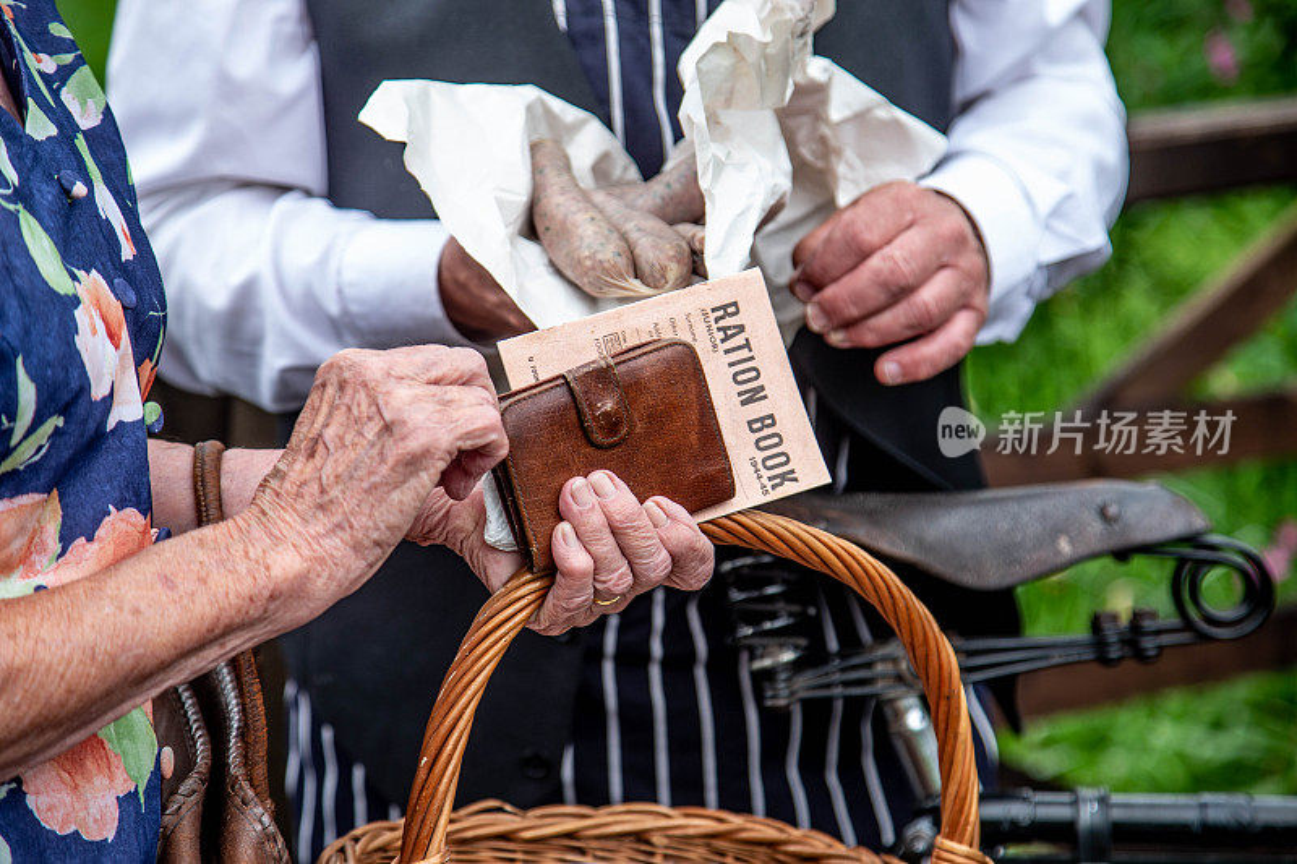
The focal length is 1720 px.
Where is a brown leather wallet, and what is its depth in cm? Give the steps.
Pixel: (612, 436)
Edges: (495, 479), (710, 402)
Apparent span = √((710 - 495)² + (479 - 402)²) = 228 px
Real span ≈ 10.1 cm
Depth = focal length · real span / apparent span = 1720 · 10.1 / 228 = 76.2 cm
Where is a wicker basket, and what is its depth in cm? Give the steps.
Pixel: (665, 822)
Edges: (325, 851), (957, 686)
Apparent span = √((957 - 325)² + (851 - 686)²) = 653 px
Real span ≈ 30.6 cm
Depth = focal length · real span / apparent span = 1720 · 30.6 / 653 = 80.6 cm
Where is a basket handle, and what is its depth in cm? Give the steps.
Pixel: (730, 535)
Edges: (433, 705), (954, 657)
Apparent span = √((954 - 433)² + (705 - 657)²) = 523 px
Real span ≈ 23.9 cm
Depth = focal length · real span / apparent span = 1720 · 23.9 / 523 = 78.6 cm
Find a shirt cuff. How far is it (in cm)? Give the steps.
Pixel: (997, 237)
Edges: (971, 153), (1022, 329)
Apparent span = √((1022 - 971)² + (329 - 153)²) = 183 px
Real span ≈ 10.2 cm
Depth = focal length · real span / apparent span = 1720 · 10.2 / 183 = 95.9 cm
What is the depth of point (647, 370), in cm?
76.2
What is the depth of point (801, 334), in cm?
91.7
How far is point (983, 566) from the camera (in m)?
0.914
